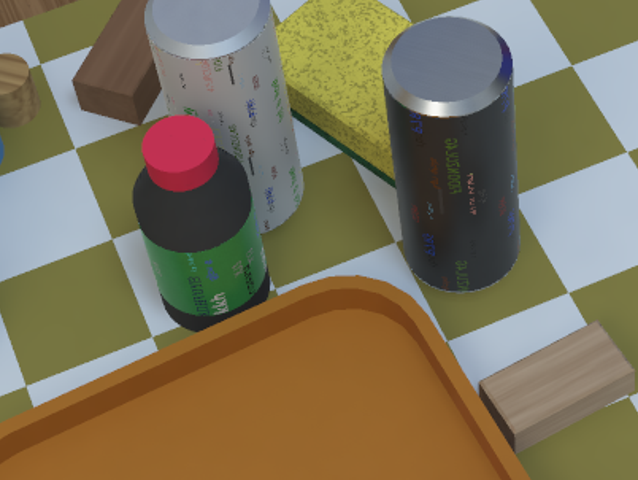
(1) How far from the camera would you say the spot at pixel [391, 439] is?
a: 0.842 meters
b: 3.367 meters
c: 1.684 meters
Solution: a
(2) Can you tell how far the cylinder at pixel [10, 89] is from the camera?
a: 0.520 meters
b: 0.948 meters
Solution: b
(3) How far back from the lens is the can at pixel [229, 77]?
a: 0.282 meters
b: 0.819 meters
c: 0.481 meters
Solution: b
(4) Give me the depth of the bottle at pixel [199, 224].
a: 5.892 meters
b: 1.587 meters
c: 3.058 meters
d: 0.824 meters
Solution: d
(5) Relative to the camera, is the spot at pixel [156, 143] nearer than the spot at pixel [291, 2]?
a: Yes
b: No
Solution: a
